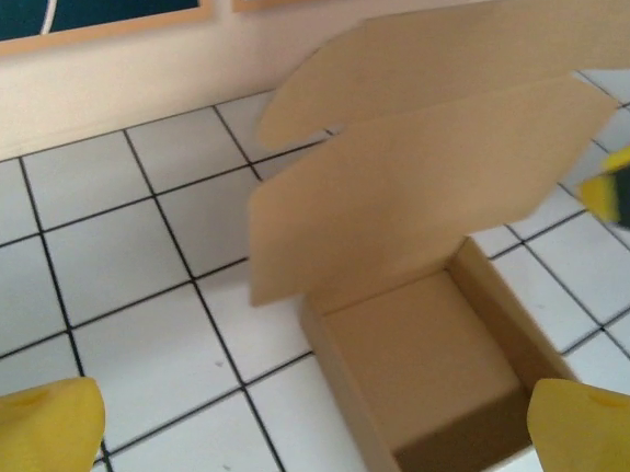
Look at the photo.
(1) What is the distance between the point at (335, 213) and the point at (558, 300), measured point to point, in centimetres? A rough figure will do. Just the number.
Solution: 27
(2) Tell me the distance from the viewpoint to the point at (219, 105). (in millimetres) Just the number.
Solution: 489
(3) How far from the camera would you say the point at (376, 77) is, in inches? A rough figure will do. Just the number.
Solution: 7
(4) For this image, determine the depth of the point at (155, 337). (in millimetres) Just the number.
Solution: 332
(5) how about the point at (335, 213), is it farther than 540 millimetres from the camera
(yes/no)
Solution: no
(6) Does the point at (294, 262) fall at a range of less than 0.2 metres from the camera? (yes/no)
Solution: no
